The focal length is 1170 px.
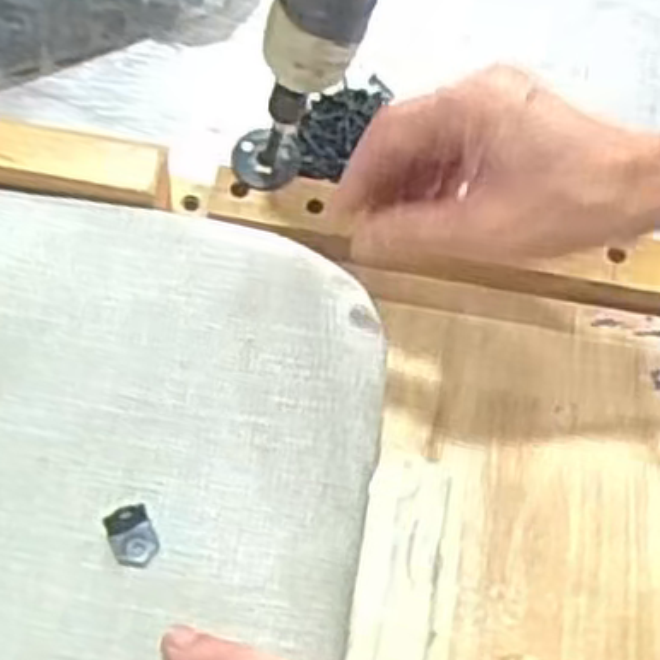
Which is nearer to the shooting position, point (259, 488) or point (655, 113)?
point (259, 488)

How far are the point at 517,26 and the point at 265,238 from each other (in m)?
0.241

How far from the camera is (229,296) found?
53.0 cm

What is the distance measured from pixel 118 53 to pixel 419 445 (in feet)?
0.944

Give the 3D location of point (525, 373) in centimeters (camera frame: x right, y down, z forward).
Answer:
(9.9, 2.2, 59.6)

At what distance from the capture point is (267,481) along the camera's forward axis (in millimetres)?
491

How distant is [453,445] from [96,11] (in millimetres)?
313

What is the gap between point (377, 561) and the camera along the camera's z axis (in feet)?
1.572

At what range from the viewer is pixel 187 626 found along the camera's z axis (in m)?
0.454

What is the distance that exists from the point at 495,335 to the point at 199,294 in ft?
0.531

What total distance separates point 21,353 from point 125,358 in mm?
45

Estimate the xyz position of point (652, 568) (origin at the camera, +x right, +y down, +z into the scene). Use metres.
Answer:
(0.153, 0.113, 0.561)

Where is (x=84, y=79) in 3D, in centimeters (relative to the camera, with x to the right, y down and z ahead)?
(-13.9, -14.2, 66.3)

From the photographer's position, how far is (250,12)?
2.267 feet

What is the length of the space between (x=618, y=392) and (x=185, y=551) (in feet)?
0.800

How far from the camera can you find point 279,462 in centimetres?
49.6

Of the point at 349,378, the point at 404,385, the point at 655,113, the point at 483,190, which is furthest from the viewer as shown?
the point at 655,113

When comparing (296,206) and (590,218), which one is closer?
(590,218)

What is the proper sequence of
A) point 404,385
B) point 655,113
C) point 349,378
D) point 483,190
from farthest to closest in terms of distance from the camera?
1. point 655,113
2. point 404,385
3. point 349,378
4. point 483,190

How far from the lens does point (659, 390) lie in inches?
23.55

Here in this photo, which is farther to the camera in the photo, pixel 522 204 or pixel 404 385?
pixel 404 385

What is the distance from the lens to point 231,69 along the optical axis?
0.668 metres

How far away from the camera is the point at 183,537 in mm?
478
